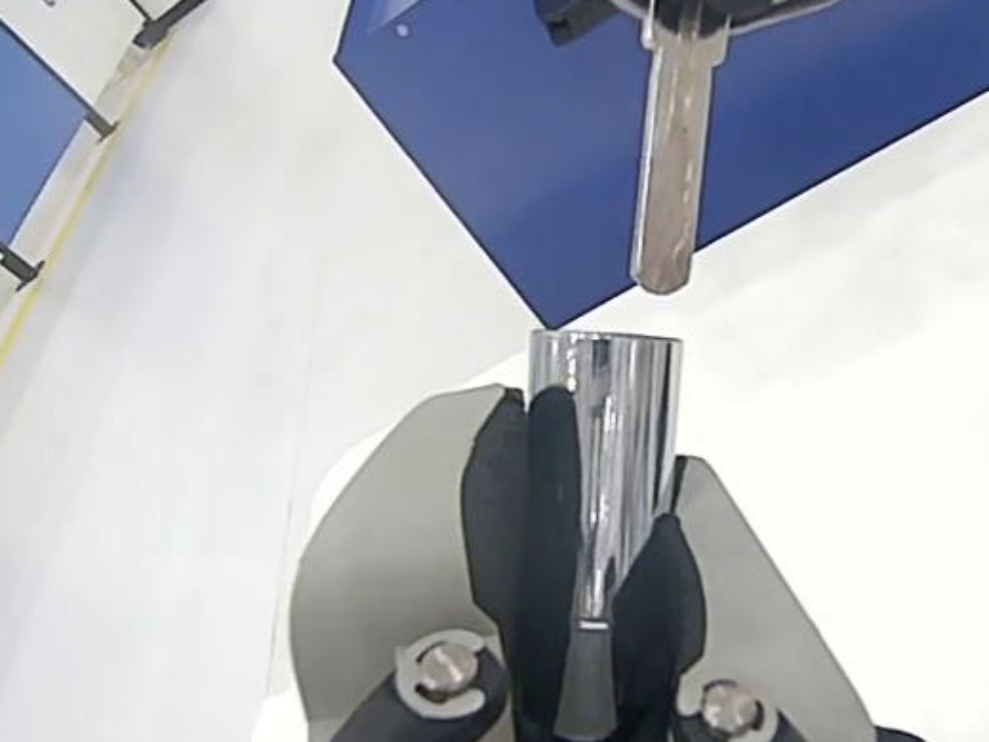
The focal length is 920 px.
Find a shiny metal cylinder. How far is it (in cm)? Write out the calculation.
Location: (618, 382)
Opposite edges: (589, 739), (604, 333)
Size in pixels = √((604 − 589)² + (739 − 333)²) = 406 px
Actual size ≈ 5.0 cm
Distance = focal length × actual size / size in pixels = 920 × 5.0 / 406 = 11.3 cm
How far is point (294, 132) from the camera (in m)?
3.274
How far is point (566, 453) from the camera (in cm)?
11.2
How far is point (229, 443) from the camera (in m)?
2.157
